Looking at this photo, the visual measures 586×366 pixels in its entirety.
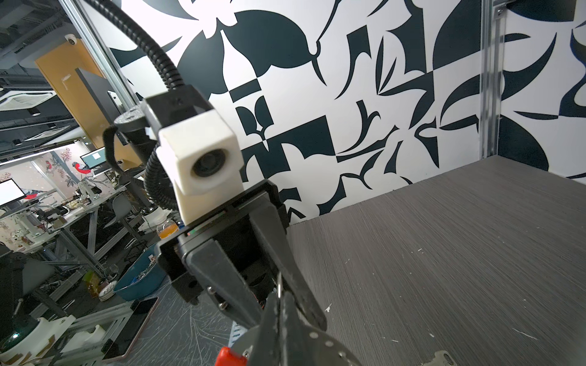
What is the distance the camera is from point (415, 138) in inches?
27.16

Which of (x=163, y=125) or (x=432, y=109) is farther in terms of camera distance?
(x=432, y=109)

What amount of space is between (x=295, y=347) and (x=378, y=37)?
0.73 m

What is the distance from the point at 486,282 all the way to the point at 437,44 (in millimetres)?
588

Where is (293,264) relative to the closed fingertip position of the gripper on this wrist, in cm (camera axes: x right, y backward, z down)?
(1.0, -3.9, -0.2)

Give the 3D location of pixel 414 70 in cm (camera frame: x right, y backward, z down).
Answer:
(40.3, -61.2, -32.0)

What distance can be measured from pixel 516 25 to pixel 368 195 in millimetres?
552

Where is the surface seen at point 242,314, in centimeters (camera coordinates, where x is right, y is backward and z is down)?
(-2.2, -12.5, 7.4)

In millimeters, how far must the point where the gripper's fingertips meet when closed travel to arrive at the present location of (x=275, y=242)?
51

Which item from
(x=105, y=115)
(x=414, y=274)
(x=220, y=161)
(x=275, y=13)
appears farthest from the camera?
(x=105, y=115)

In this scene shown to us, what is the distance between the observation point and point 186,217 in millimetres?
160

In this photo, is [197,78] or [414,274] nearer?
[414,274]

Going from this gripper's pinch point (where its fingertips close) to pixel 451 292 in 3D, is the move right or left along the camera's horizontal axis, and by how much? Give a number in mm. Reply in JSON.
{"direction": "right", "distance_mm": 318}

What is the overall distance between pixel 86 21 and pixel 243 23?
42.9cm

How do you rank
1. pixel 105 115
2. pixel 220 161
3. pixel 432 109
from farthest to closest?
pixel 432 109 > pixel 105 115 > pixel 220 161

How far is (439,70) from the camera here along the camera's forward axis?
0.61 m

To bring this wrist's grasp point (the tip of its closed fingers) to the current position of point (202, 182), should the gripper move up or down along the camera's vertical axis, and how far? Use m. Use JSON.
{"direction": "up", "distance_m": 0.052}

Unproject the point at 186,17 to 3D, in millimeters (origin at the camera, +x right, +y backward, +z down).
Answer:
(-254, -564, -433)

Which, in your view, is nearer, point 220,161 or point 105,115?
point 220,161

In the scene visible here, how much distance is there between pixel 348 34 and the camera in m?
0.58

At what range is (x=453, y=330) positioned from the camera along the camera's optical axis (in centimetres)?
33.1

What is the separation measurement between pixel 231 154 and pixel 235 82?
1.934ft

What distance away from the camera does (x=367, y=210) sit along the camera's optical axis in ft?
2.14

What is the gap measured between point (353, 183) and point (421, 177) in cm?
24.3

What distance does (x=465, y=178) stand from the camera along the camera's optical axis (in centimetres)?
60.7

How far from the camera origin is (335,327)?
0.40 metres

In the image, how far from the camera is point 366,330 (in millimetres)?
377
